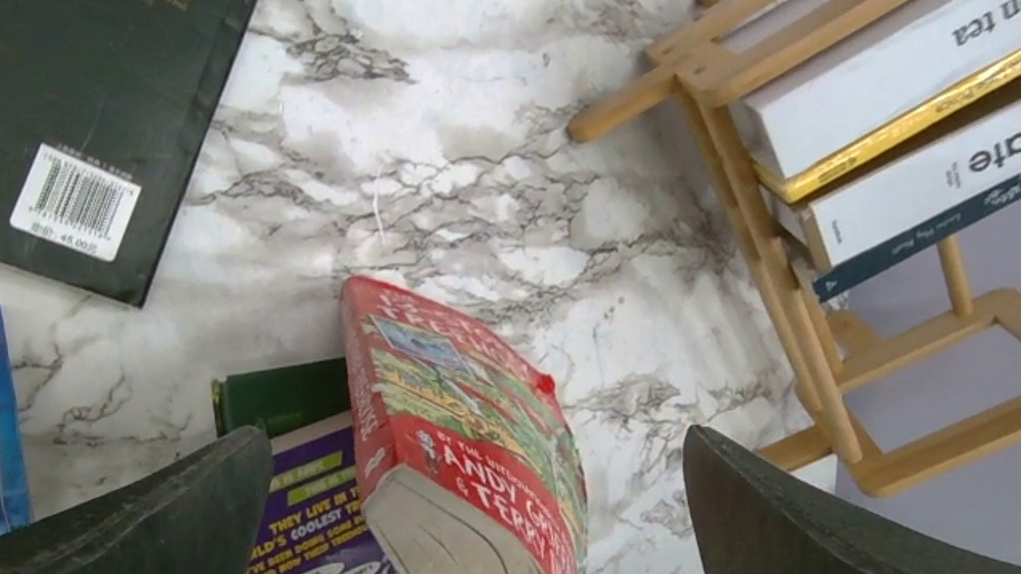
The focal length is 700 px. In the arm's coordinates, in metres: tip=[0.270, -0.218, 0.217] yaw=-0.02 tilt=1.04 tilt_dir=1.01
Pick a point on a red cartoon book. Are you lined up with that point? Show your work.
Red cartoon book: pixel (465, 449)
Spot straight below the gripper: (179, 383)
Gap right in the picture ≈ 0.031 m
Gap up in the picture ≈ -0.011 m
Picture right, in the arm's axes = (cos(yaw), sin(yaw)) = (cos(-0.02), sin(-0.02)) = (1.000, -0.020)
Picture up, in the arm's axes = (-sin(yaw), cos(yaw)) = (0.020, 1.000)
Move = gap right · picture right + gap up · picture up = 0.031 · (1.000, -0.020) + (-0.011) · (0.020, 1.000) = (0.031, -0.012) m
New position = tip + move = (0.270, -0.218) + (0.031, -0.012) = (0.301, -0.230) m
Distance to move = √(0.031² + (-0.012)²) = 0.033 m
Lined up (within 0.02 m)? 0.033 ≥ 0.02, so no
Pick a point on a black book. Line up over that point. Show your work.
Black book: pixel (28, 72)
Spot straight below the gripper: (179, 383)
Gap right in the picture ≈ -0.054 m
Gap up in the picture ≈ 0.114 m
Picture right, in the arm's axes = (cos(yaw), sin(yaw)) = (cos(-0.02), sin(-0.02)) = (1.000, -0.020)
Picture up, in the arm's axes = (-sin(yaw), cos(yaw)) = (0.020, 1.000)
Move = gap right · picture right + gap up · picture up = -0.054 · (1.000, -0.020) + 0.114 · (0.020, 1.000) = (-0.052, 0.115) m
New position = tip + move = (0.270, -0.218) + (-0.052, 0.115) = (0.218, -0.103) m
Distance to move = √((-0.052)² + 0.115²) = 0.126 m
Lined up before moving (within 0.02 m)? 0.126 ≥ 0.02, so no
